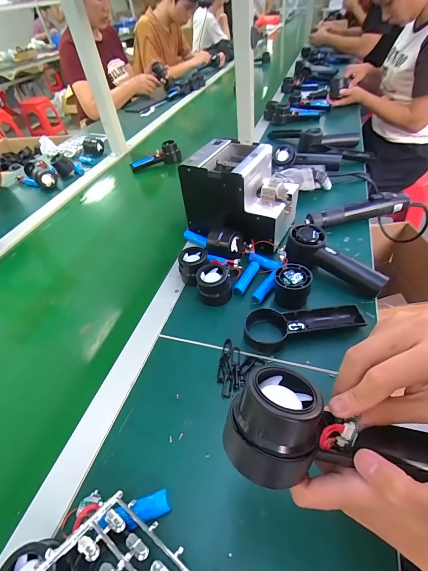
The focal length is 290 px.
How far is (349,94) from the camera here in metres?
1.024

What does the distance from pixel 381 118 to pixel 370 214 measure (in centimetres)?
79.1

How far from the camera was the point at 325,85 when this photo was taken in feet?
4.115

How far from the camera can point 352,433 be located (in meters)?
0.179

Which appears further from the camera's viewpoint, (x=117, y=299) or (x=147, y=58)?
(x=147, y=58)

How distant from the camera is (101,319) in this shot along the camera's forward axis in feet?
3.831

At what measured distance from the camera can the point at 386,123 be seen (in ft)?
3.486

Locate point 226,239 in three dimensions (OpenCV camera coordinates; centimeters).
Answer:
(2.2, -8.0, 50.7)

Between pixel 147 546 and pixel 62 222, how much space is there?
889mm

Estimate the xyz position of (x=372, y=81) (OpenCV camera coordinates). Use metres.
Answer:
(0.623, -0.800, 1.140)

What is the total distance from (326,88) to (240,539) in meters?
1.504

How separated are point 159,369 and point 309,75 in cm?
152.3

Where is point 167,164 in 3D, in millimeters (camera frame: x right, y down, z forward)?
(-139, -363, 869)

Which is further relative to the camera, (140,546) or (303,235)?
(303,235)

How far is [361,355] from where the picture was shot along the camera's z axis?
0.183m

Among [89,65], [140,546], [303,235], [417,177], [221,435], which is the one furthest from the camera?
[417,177]

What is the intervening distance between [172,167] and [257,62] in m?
1.557

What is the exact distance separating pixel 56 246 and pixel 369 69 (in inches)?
50.05

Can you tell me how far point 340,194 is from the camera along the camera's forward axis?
26.19 inches

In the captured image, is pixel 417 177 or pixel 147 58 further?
pixel 147 58

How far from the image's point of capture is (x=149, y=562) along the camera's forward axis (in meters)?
0.230

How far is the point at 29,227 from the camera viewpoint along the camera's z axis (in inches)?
27.85

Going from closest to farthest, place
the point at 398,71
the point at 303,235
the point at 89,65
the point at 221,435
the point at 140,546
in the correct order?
the point at 140,546
the point at 221,435
the point at 303,235
the point at 89,65
the point at 398,71
